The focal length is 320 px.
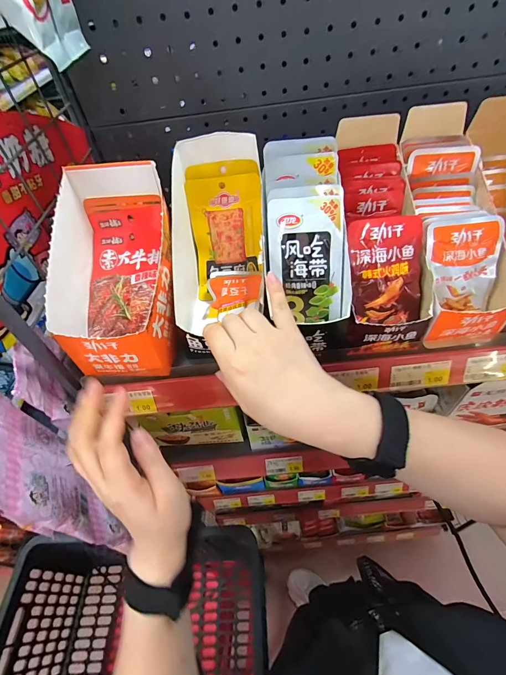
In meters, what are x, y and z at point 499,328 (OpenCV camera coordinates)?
(0.239, -0.009, 0.309)

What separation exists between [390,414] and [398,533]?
1127 mm

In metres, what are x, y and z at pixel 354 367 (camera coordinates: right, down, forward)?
(0.103, 0.031, 0.325)

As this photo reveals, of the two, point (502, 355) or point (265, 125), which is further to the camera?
point (265, 125)

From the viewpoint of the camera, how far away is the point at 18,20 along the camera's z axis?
0.230 m

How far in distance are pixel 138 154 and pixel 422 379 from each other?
0.448 m

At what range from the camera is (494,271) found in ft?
0.999

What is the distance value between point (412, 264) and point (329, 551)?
120.3 centimetres

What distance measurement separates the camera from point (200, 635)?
735mm

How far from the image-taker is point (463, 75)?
1.246ft

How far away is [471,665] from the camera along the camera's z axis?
263 millimetres

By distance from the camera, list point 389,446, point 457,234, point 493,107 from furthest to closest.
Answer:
point 493,107
point 457,234
point 389,446

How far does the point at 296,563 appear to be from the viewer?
3.752 ft

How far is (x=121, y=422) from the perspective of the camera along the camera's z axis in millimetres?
240

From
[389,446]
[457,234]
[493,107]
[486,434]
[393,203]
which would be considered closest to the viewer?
[389,446]

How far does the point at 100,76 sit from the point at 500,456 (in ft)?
1.829

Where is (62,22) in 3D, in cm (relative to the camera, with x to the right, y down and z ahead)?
(-16.1, -26.6, 26.9)

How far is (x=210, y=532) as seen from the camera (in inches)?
27.20

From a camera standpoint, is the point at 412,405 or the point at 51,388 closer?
the point at 51,388

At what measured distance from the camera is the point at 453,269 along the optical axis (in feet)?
0.989

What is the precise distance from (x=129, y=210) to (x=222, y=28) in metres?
0.217

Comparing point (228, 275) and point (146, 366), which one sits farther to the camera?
point (228, 275)

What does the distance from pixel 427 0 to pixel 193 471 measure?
668 mm
